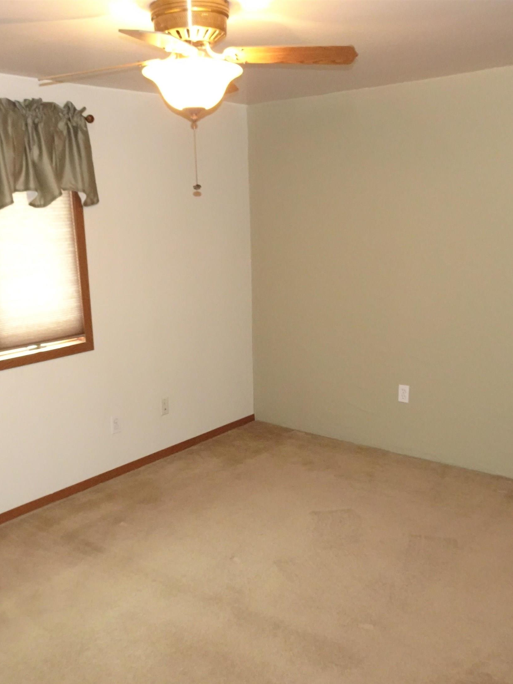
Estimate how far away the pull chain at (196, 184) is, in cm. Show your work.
Edges: (195, 121), (197, 197)
Actual size ~ 25.8 cm
Apparent size = sqrt((197 - 195)**2 + (197 - 121)**2) = 76 px
Focal length ~ 660 px
Distance = focal length * actual size / apparent size = 660 * 25.8 / 76 = 224.1 cm
